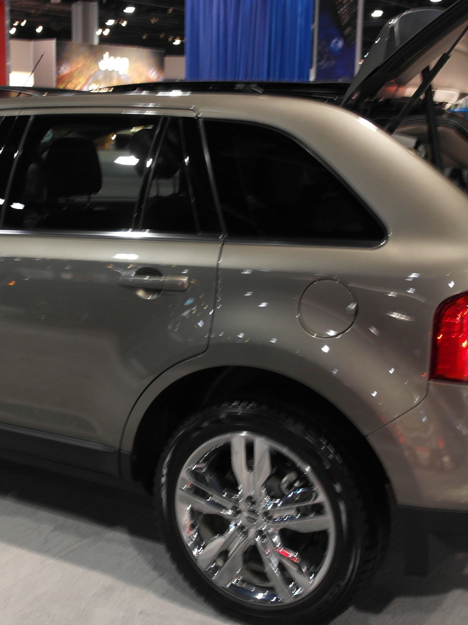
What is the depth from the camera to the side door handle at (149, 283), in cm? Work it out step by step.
Edge pixels: (117, 282), (189, 284)
True size parallel to the image plane ≈ 22.4 cm
Size in pixels = √((189 − 117)² + (284 − 282)²) = 72 px
Focal length ≈ 880 px
Depth = focal length × true size / size in pixels = 880 × 22.4 / 72 = 273.8 cm
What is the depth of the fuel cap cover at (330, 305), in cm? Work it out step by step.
Edge pixels: (298, 308), (356, 307)
True size parallel to the image plane ≈ 16.4 cm
Size in pixels = √((356 − 298)² + (308 − 307)²) = 58 px
Depth = focal length × true size / size in pixels = 880 × 16.4 / 58 = 248.8 cm
